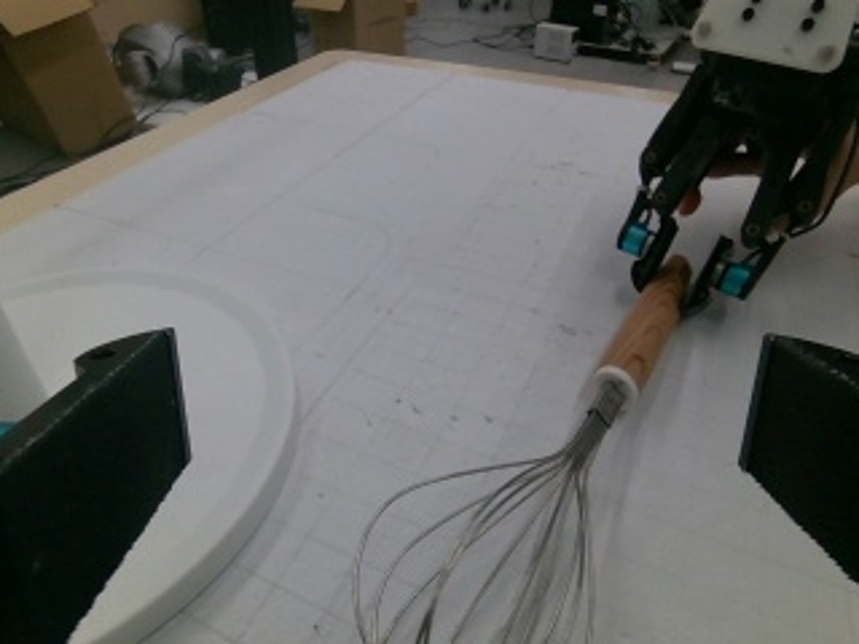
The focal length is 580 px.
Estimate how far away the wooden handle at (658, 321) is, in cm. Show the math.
Actual size ≈ 1.8 cm
Edge pixels: (634, 309), (672, 328)
Apparent size = √((672 - 634)² + (328 - 309)²) = 42 px
Depth = focal length × actual size / apparent size = 580 × 1.8 / 42 = 24.9 cm
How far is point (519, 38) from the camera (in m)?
3.338
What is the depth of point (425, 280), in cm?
32.1
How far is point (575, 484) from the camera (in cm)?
21.5
